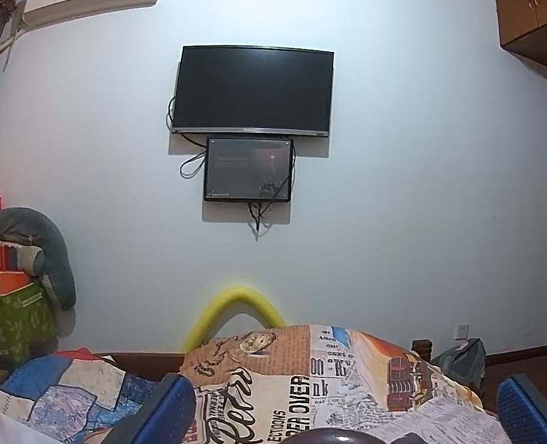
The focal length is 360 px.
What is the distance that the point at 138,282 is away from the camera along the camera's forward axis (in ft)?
5.53

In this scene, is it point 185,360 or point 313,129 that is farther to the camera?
point 313,129

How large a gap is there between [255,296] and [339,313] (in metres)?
0.44

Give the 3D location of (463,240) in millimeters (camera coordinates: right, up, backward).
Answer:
(1033, -83, -1804)

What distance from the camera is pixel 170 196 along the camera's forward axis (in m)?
1.69

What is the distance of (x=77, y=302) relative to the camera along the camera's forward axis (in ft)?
5.45

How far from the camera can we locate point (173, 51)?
5.424 feet

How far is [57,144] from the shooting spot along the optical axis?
1629 mm

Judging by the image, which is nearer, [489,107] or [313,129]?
[313,129]

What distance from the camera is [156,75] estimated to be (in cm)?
165.4

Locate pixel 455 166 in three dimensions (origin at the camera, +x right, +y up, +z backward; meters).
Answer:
(0.957, 0.324, -1.776)

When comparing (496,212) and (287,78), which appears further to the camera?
(496,212)

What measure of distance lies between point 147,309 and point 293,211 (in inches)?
33.91

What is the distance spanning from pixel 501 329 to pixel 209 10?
250.1 cm

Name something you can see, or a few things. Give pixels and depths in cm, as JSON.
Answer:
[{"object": "newspaper-print tablecloth", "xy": [287, 400], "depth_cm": 67.8}]

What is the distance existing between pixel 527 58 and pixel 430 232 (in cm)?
141.1

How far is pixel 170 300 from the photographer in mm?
1702

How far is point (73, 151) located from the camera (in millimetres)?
1638
